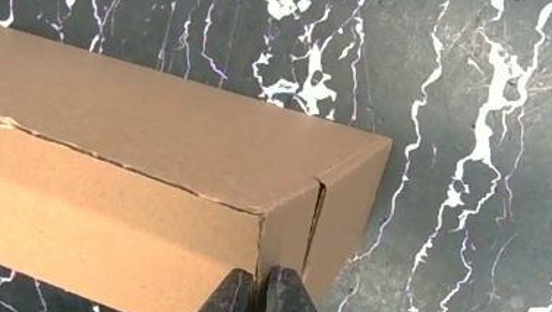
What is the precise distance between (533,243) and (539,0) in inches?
5.07

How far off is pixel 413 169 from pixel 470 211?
0.129 feet

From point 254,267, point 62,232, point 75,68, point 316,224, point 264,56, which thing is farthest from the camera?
point 264,56

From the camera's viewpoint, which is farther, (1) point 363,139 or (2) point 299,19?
(2) point 299,19

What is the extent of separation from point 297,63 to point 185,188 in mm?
209

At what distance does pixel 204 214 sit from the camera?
6.76 inches

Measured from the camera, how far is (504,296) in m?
0.346

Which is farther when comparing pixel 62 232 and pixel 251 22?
pixel 251 22

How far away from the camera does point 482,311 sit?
0.349 metres

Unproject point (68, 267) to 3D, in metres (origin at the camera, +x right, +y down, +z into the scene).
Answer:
(-0.064, 0.034, 0.194)

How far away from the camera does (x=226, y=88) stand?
0.382 metres

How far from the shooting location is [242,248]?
0.553ft

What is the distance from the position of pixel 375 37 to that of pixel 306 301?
10.30 inches

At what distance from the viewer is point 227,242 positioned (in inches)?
6.71

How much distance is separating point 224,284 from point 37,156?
0.086 metres

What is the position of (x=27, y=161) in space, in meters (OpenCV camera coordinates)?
(-0.073, 0.002, 0.189)

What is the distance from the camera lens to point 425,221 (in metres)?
0.355

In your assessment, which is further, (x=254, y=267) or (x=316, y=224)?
(x=316, y=224)

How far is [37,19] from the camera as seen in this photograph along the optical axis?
0.411 m

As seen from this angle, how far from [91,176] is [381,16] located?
0.221 meters

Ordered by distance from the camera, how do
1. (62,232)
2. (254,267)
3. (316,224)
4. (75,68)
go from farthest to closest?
(75,68) > (316,224) > (62,232) > (254,267)

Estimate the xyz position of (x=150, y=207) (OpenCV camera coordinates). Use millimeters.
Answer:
(-35, 15, 177)

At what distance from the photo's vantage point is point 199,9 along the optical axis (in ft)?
1.255
